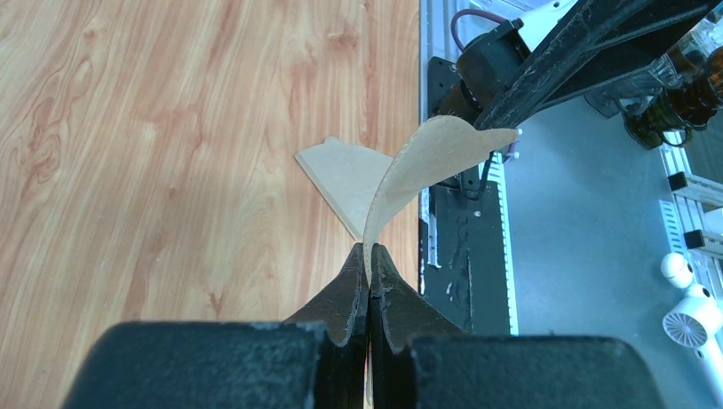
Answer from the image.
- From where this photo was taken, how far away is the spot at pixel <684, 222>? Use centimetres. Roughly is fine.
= 65
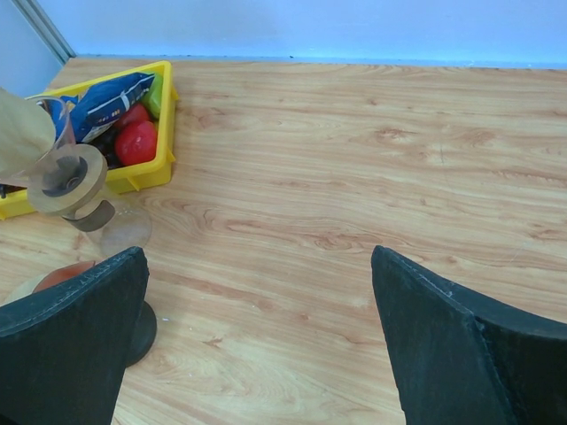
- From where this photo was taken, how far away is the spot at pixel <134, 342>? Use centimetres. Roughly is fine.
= 44
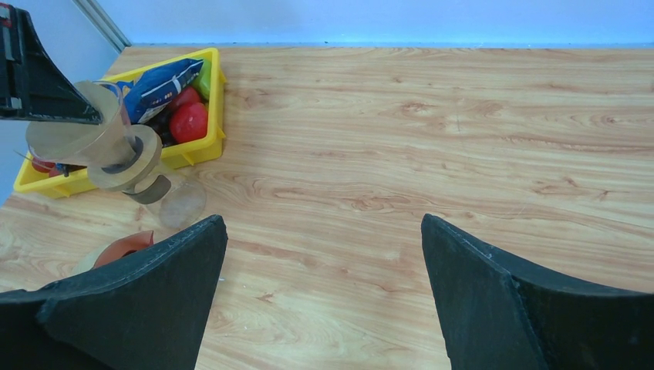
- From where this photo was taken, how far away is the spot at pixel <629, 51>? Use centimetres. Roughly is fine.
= 52
